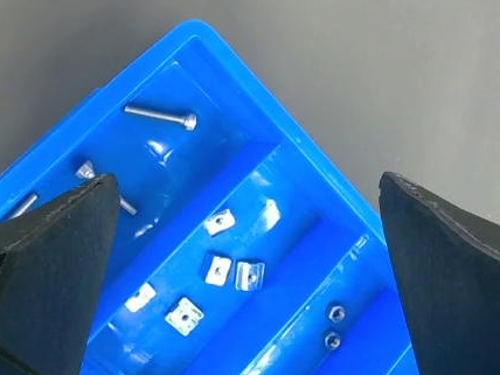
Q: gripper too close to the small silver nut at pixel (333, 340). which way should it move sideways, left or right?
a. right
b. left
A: b
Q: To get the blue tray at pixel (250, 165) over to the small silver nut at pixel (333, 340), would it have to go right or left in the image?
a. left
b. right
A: b
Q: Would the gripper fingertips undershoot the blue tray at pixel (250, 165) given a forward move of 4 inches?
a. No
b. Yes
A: a
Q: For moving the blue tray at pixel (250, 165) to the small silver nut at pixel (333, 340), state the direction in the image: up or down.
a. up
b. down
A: b
